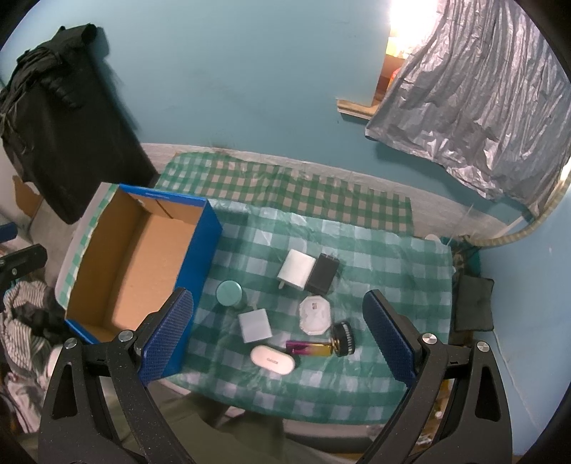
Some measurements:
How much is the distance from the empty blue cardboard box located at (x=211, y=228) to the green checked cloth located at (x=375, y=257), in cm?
about 32.1 cm
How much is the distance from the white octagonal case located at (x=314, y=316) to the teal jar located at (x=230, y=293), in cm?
about 14.4 cm
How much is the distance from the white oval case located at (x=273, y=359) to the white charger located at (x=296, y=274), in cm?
about 15.1 cm
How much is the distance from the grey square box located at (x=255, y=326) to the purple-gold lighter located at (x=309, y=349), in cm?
about 10.0 cm
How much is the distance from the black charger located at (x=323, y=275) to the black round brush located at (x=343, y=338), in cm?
about 11.1 cm
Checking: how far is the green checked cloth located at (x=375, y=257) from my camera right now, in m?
about 0.407 m
